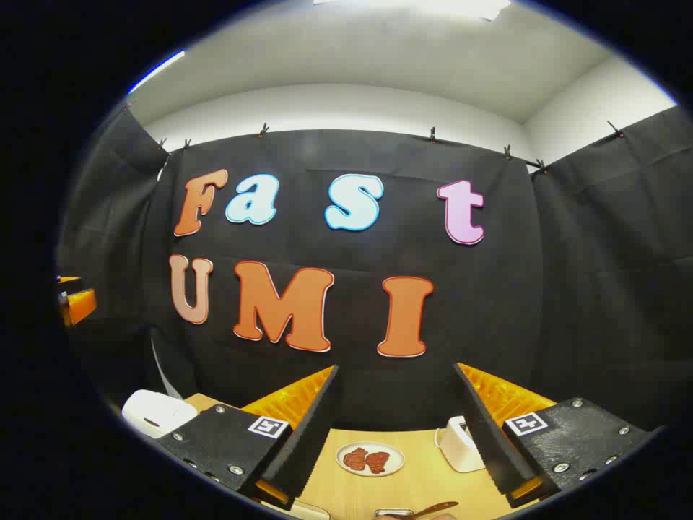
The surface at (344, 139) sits 32 inches from the camera.
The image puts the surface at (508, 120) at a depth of 46 inches.
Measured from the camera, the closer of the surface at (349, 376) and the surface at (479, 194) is the surface at (349, 376).
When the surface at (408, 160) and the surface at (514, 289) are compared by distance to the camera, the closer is the surface at (514, 289).
